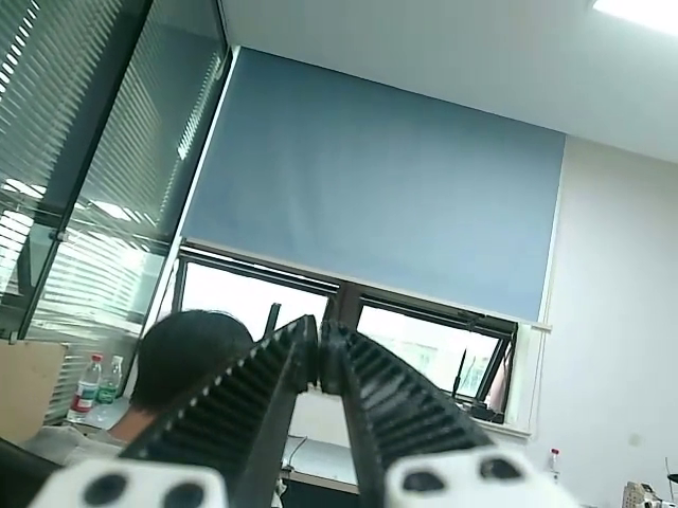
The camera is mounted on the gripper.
[request] checking depth order, the spot at (467, 262) or the spot at (113, 291) nearer the camera?
[reply] The spot at (113, 291)
[request] What's the camera's distance to the spot at (185, 91)?
[reply] ~1.85 metres
[request] Please give distance of the spot at (467, 262) from the spot at (248, 220).
[reply] ~0.98 metres
